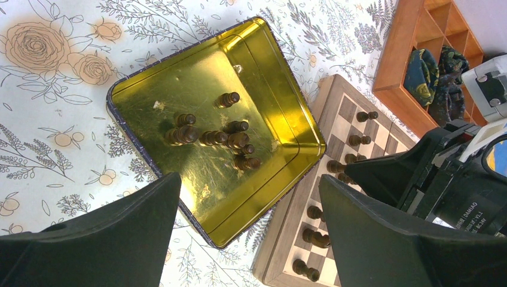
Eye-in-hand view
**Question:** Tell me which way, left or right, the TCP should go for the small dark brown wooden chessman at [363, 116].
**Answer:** right

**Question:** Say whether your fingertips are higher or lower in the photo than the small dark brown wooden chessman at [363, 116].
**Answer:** lower

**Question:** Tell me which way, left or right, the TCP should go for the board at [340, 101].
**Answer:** right

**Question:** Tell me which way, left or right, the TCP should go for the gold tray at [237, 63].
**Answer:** left

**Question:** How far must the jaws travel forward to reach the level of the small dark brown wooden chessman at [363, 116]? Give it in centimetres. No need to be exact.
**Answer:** 19

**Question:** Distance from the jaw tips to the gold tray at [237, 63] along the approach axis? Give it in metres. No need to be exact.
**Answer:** 0.18

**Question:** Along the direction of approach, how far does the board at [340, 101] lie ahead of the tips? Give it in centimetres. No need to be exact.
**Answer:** 20

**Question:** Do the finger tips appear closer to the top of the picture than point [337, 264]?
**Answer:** yes

